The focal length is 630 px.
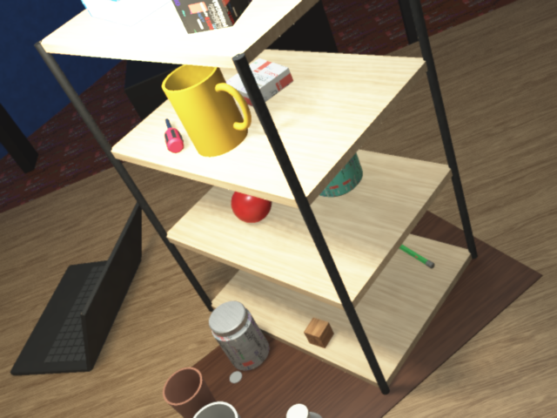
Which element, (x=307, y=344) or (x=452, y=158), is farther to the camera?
(x=307, y=344)

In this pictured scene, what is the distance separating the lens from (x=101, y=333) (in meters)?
1.253

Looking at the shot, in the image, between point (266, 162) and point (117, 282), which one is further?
point (117, 282)

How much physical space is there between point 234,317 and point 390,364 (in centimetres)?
26.5

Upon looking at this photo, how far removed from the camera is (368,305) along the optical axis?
1.102 m

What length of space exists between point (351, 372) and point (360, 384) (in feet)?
0.081

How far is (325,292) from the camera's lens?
35.03 inches

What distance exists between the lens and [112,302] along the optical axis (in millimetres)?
1286

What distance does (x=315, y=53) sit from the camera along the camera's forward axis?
1004 millimetres

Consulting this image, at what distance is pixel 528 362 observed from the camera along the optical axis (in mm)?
937

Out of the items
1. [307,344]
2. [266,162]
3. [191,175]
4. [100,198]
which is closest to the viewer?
[266,162]

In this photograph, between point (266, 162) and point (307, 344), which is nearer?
point (266, 162)

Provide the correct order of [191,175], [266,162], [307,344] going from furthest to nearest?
[307,344] → [191,175] → [266,162]

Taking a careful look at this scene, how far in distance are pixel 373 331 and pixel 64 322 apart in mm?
700

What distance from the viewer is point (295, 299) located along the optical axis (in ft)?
3.851

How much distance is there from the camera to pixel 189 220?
1133 millimetres

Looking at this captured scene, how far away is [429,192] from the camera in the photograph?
3.171 ft

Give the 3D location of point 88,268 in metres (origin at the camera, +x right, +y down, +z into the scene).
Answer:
(-0.450, 0.141, 1.489)

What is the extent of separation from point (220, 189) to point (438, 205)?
1.421 feet

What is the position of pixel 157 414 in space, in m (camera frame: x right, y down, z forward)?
(-0.214, 0.362, 1.111)

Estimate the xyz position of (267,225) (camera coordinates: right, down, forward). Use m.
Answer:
(-0.018, 0.028, 1.044)

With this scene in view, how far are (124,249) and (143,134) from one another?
1.162 feet

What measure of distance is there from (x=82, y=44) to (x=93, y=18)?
0.285 ft
